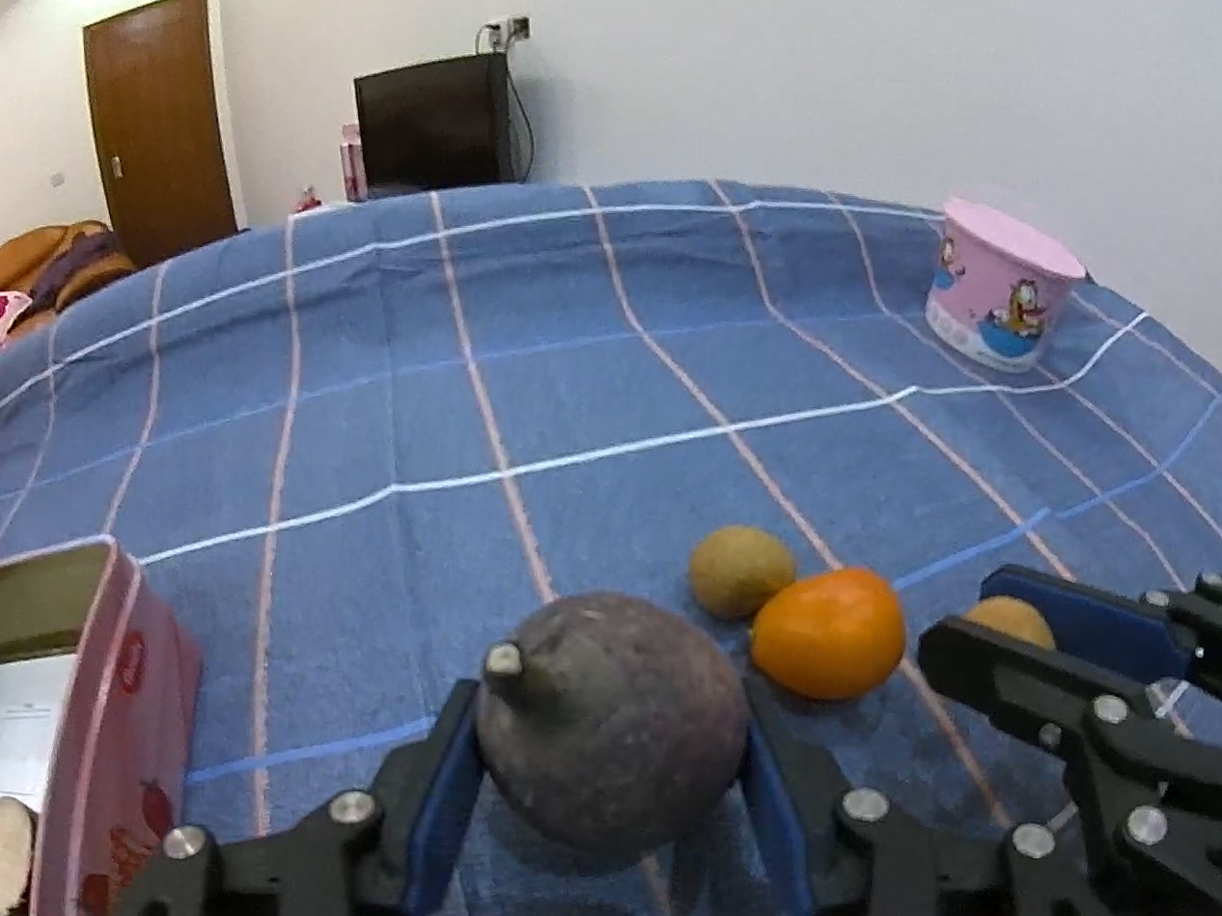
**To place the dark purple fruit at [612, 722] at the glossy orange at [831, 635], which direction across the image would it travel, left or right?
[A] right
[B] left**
A

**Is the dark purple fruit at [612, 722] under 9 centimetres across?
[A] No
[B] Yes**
B

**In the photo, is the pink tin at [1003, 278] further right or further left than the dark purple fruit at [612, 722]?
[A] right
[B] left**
A

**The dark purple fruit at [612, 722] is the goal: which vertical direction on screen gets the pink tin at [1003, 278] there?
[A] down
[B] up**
A

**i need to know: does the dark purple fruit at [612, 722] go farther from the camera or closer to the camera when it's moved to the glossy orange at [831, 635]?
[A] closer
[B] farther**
B

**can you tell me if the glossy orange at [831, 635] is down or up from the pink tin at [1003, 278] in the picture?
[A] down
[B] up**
A

